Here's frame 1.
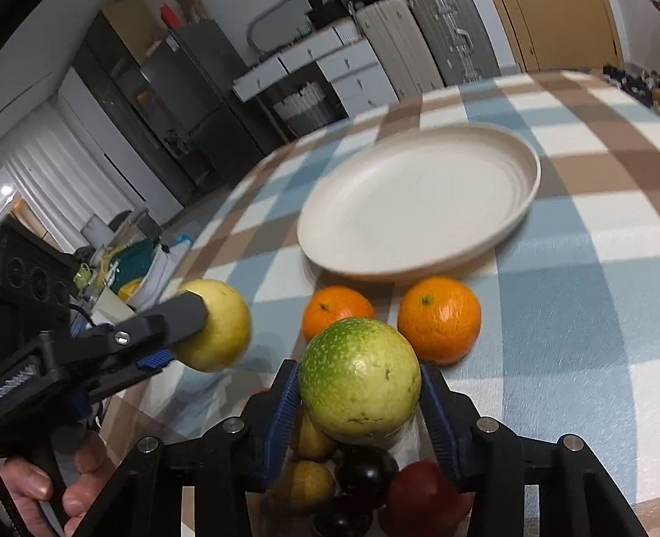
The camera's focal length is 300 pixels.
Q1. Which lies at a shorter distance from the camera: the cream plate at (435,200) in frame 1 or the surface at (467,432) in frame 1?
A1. surface at (467,432) in frame 1

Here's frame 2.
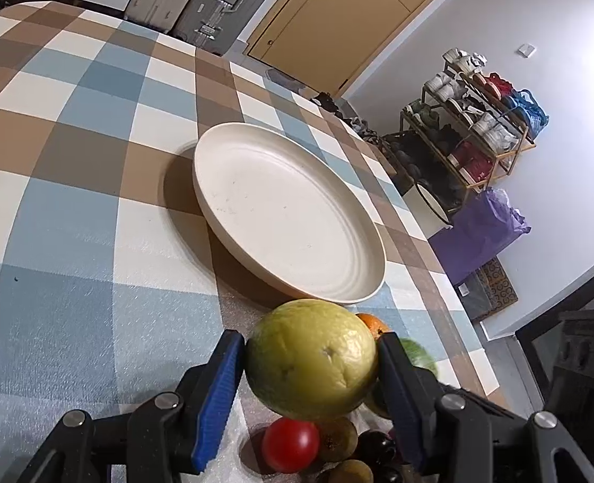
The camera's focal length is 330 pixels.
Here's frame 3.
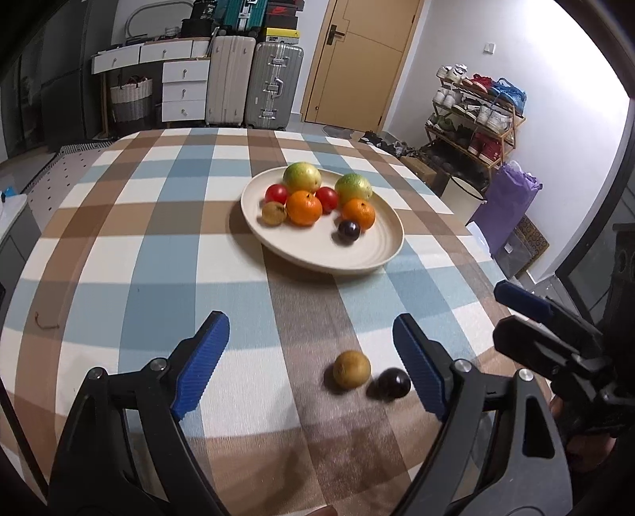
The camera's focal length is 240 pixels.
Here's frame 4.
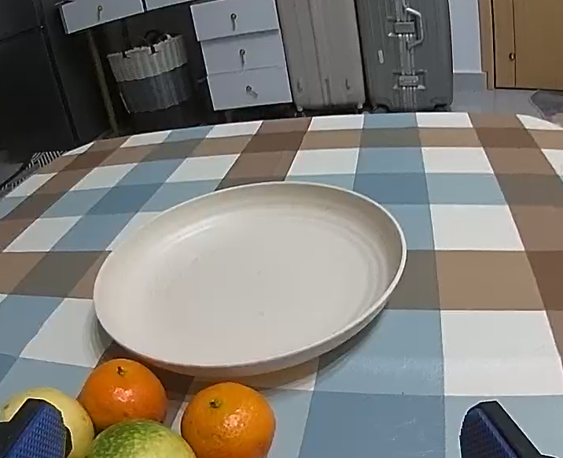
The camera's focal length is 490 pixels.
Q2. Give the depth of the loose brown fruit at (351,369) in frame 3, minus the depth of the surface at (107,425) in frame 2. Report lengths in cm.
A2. 9.5

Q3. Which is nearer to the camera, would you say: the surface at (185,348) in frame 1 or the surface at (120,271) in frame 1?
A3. surface at (185,348) in frame 1

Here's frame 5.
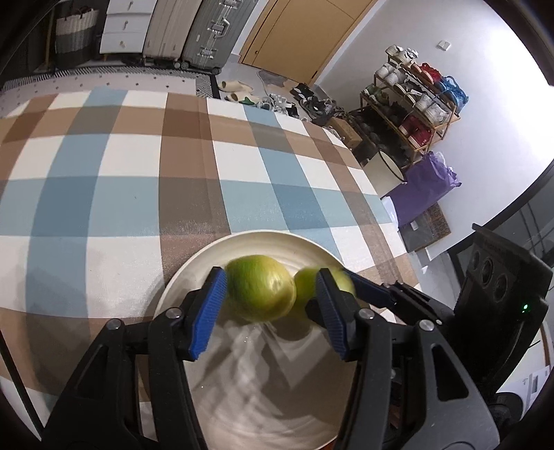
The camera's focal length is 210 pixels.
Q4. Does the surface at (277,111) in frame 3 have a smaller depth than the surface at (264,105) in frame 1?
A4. yes

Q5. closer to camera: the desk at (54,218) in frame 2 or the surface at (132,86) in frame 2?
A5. desk at (54,218) in frame 2

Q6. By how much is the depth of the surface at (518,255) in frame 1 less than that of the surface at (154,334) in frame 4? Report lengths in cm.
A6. 12.2

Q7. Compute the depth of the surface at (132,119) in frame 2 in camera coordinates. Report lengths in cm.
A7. 25.5

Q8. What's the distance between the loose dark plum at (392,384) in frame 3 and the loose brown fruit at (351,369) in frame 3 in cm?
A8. 3.8

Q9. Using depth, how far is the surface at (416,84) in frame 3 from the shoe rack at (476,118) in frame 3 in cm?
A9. 137.9

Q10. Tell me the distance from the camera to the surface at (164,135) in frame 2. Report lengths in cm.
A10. 27.1

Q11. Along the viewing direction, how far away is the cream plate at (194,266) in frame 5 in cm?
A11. 14.4

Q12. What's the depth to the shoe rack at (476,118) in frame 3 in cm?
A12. 118.6

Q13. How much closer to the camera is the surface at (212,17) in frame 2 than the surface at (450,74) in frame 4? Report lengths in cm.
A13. 42.0

